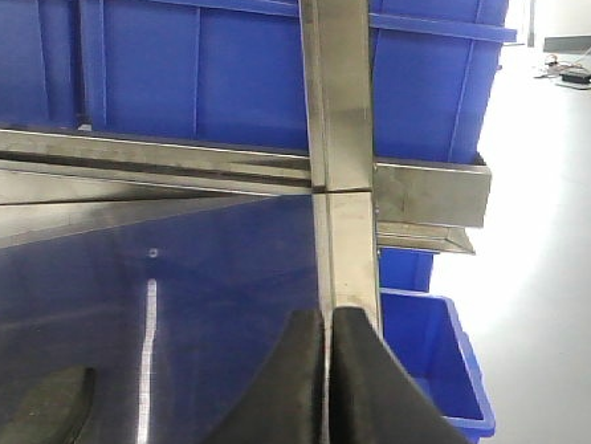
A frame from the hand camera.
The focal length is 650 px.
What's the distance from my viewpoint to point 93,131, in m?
0.726 m
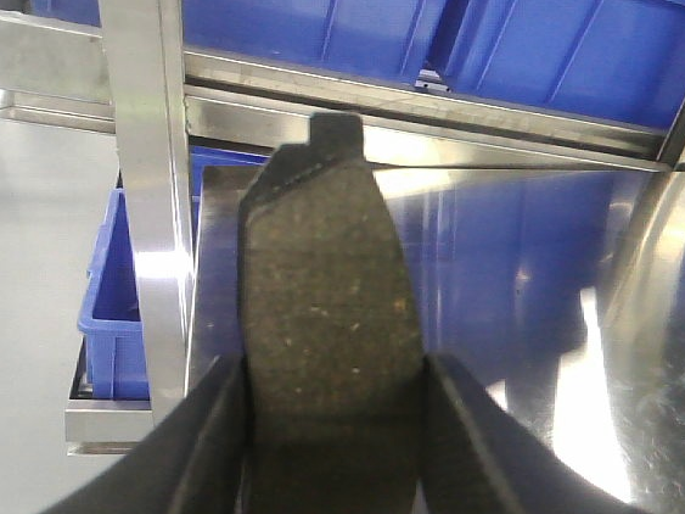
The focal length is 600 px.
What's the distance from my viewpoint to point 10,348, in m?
1.495 m
